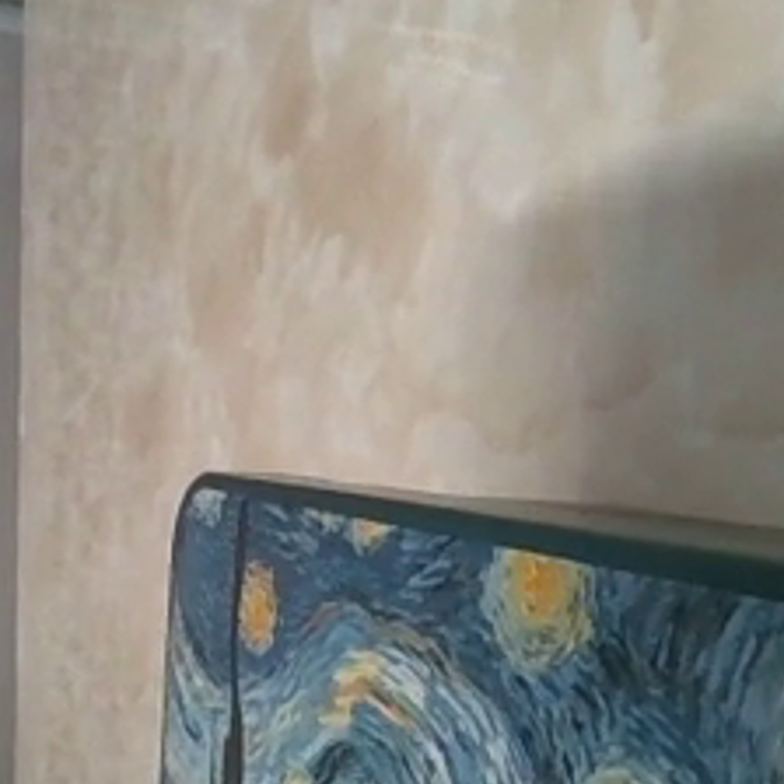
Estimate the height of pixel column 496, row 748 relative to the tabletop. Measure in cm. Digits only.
7.5

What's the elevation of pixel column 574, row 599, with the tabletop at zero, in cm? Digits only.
7.5

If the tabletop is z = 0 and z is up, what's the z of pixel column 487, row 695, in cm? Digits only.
7.6

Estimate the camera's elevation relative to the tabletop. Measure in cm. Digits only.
14.7

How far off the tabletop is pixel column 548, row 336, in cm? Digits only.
0.0

